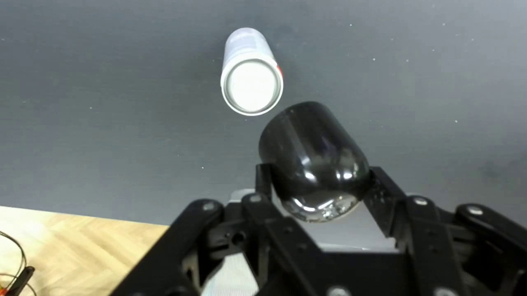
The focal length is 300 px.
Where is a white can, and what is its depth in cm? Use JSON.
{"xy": [251, 82], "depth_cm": 25.3}
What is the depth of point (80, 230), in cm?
149.5
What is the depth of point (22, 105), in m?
0.388
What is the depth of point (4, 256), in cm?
154.7
